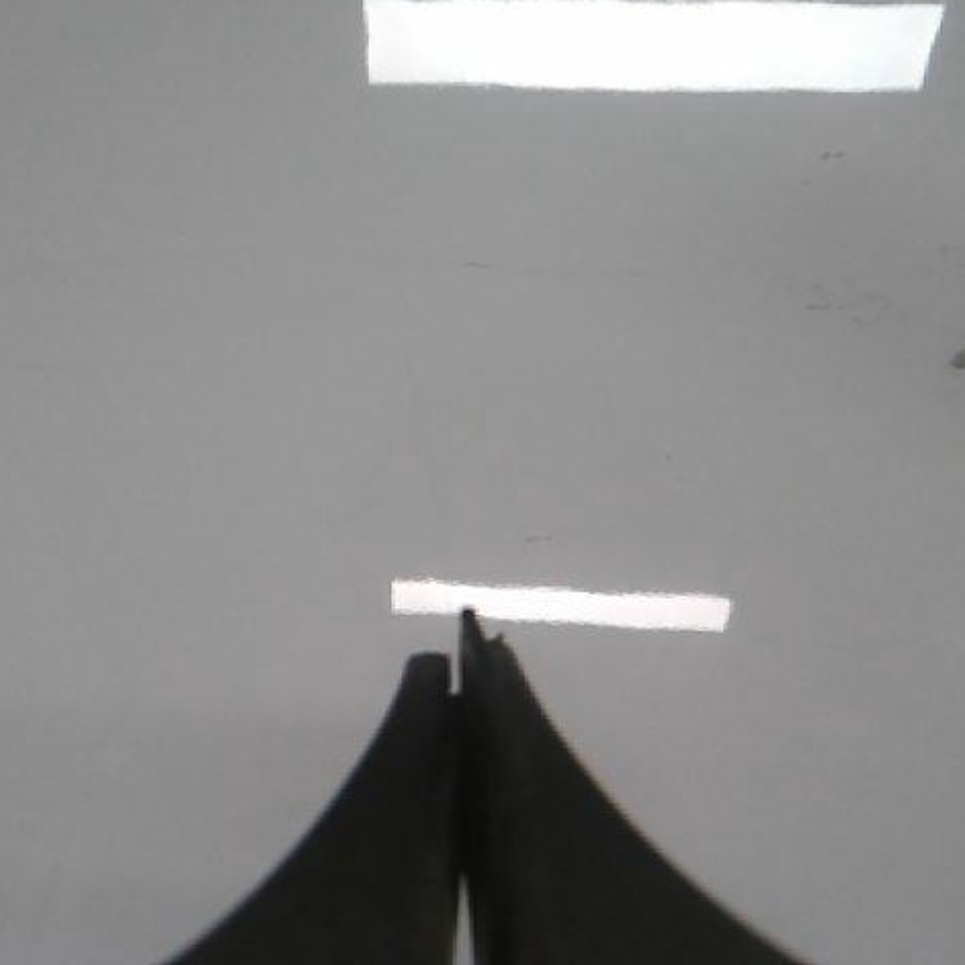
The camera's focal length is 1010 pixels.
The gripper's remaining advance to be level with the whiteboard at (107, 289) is 0.262 metres.
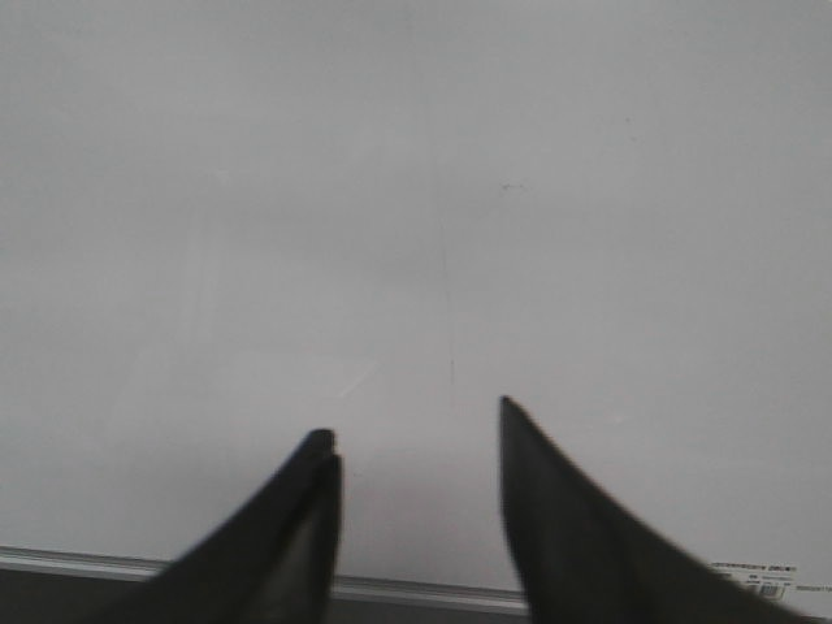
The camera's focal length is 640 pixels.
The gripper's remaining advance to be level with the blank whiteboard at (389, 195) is 0.184 metres.
